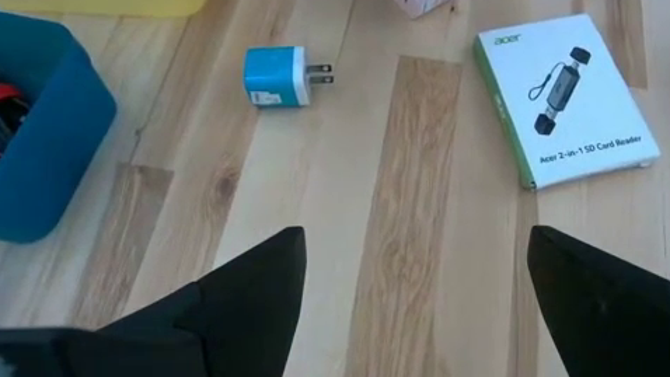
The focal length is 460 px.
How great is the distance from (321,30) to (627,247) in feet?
0.85

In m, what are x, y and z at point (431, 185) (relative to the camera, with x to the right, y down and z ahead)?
(0.063, -0.002, 0.290)

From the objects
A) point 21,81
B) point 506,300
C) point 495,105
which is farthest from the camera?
point 21,81

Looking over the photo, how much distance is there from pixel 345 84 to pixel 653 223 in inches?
8.78

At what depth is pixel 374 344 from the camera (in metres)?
0.26

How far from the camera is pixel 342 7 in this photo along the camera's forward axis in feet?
1.14

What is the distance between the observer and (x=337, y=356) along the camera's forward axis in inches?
10.24

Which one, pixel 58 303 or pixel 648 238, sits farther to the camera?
pixel 58 303

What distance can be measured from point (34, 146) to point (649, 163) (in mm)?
366

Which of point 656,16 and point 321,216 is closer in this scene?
point 321,216

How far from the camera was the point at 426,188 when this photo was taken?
0.950ft

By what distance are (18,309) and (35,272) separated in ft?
0.07

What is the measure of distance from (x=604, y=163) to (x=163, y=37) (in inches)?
12.82

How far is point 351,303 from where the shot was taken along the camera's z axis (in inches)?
10.61

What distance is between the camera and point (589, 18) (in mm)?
308

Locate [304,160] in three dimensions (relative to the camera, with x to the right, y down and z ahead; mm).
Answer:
(-19, -19, 304)

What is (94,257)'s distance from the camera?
0.29 meters

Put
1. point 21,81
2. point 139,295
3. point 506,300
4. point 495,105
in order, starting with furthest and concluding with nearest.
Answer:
1. point 21,81
2. point 495,105
3. point 139,295
4. point 506,300

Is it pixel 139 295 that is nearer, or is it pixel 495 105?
pixel 139 295

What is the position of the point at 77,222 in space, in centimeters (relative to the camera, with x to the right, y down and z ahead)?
(-16.1, 2.1, 30.4)

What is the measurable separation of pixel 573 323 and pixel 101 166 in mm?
310

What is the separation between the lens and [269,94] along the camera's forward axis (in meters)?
0.30

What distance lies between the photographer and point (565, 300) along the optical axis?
0.283ft
